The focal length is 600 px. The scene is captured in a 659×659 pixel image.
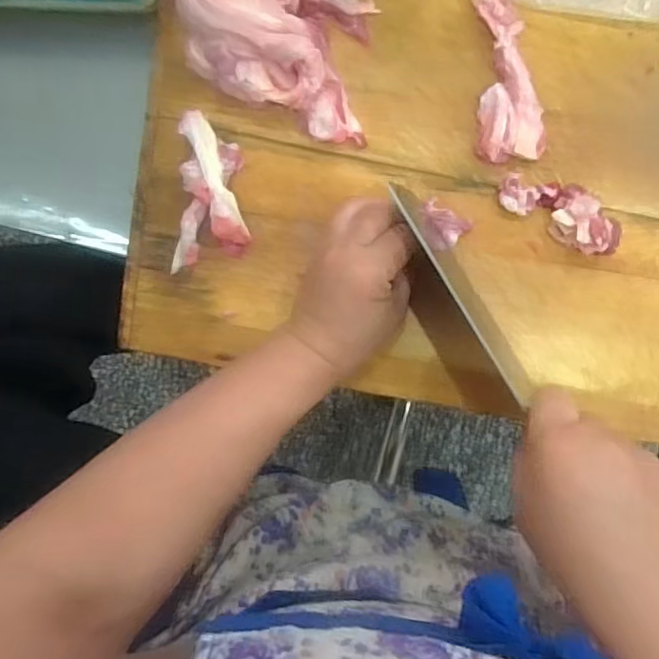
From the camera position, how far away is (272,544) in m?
0.430

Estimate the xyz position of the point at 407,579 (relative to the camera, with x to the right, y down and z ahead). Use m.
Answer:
(0.046, 0.145, 0.363)

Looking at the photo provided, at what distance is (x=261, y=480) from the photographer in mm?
494

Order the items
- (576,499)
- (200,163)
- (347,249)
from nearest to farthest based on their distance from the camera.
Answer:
1. (576,499)
2. (347,249)
3. (200,163)

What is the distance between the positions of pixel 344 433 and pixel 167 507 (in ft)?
2.072

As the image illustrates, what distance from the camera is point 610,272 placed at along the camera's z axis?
1.405ft

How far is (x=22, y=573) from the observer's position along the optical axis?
0.888 feet

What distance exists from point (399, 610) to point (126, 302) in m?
0.300

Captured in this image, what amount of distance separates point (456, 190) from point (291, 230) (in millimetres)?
129

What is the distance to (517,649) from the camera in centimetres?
23.8

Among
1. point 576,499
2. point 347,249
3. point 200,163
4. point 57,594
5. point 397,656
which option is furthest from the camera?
point 200,163

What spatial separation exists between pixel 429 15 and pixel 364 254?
19.7 cm

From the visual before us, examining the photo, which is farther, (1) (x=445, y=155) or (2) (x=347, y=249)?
(1) (x=445, y=155)

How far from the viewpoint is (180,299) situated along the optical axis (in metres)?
0.468

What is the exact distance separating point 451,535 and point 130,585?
0.715 ft

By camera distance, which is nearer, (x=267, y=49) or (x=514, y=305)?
(x=267, y=49)

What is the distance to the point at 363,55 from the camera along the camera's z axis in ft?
1.429

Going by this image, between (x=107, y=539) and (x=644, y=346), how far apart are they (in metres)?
0.368

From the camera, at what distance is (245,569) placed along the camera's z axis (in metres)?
0.410

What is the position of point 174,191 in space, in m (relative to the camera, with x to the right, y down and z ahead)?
(-0.124, -0.111, 0.469)

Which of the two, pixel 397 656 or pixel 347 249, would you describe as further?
pixel 347 249

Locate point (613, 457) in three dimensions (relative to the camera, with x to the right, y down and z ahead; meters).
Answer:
(0.146, 0.065, 0.313)

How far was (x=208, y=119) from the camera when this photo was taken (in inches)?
17.87
